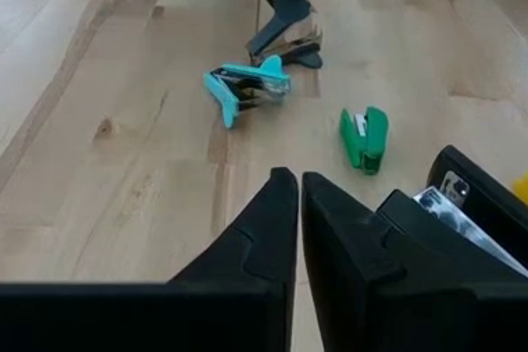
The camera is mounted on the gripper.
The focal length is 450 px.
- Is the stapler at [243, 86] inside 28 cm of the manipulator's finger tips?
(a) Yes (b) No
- a
